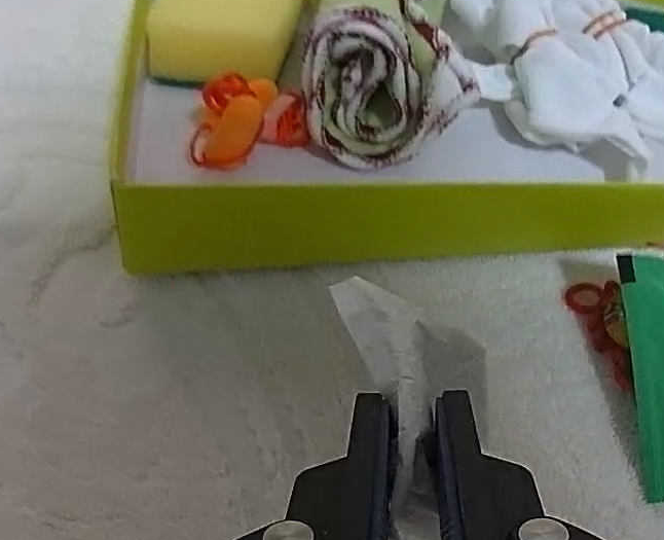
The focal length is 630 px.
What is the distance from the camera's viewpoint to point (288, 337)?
0.556ft

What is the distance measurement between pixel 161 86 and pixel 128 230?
0.084 meters

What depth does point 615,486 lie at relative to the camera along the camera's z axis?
0.499 ft

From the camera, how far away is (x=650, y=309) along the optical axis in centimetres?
16.4

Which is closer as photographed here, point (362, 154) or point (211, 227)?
point (211, 227)

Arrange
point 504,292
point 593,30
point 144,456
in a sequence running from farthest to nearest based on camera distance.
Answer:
1. point 593,30
2. point 504,292
3. point 144,456

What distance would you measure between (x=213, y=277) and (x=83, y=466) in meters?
0.065

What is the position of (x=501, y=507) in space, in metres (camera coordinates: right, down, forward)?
(0.024, 0.034, 0.084)

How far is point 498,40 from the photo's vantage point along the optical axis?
0.230 metres

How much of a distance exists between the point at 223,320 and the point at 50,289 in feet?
0.168

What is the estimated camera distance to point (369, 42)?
174 millimetres

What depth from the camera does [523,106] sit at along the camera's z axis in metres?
0.217

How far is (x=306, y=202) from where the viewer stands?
0.514 ft

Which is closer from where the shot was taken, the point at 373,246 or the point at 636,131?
the point at 373,246

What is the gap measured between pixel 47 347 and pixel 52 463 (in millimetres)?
33

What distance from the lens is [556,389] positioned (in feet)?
0.557

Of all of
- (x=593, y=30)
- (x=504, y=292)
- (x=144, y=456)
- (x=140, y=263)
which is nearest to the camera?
(x=144, y=456)

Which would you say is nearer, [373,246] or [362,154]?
[373,246]

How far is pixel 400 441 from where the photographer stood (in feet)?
0.387

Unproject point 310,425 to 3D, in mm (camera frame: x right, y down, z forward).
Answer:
(-6, 39, 155)

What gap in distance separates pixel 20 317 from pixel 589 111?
196 millimetres

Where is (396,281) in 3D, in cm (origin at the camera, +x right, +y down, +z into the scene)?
(1.9, 0.3, 18.5)
